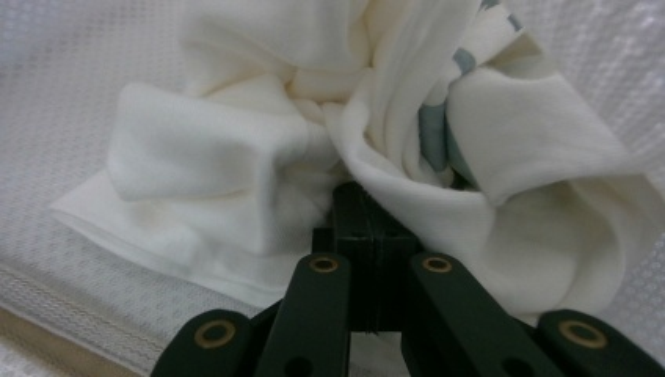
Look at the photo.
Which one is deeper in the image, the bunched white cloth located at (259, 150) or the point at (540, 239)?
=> point at (540, 239)
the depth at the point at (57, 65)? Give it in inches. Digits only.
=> 4.9
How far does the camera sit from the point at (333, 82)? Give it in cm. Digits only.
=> 9.5
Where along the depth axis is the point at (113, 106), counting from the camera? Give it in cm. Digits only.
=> 12.1
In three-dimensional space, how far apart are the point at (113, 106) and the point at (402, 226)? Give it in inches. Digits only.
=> 4.3
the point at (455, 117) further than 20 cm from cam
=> nope
